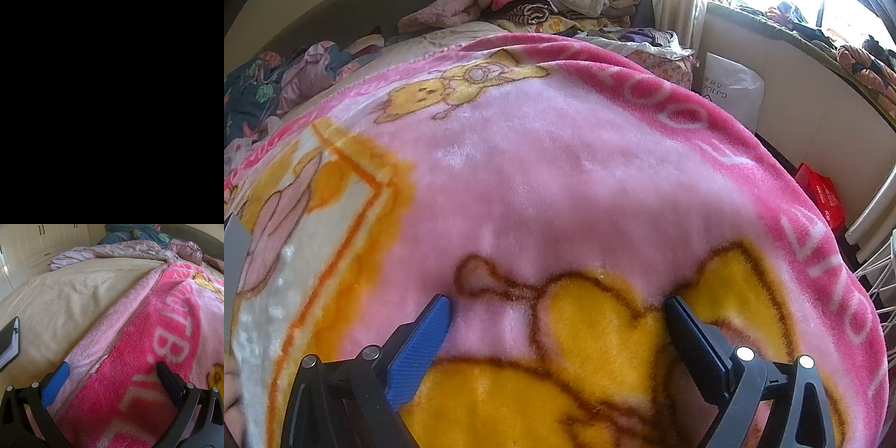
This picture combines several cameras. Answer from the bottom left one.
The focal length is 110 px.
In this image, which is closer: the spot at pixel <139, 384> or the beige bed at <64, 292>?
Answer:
spot at pixel <139, 384>
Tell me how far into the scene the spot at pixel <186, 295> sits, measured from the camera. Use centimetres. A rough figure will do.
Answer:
15
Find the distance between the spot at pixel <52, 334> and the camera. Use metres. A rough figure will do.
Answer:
0.15
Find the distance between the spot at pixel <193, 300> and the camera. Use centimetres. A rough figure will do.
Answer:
14
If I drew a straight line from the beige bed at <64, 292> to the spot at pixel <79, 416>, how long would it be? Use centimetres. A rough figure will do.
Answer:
26
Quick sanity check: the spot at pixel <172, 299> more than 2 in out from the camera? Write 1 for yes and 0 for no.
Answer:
1
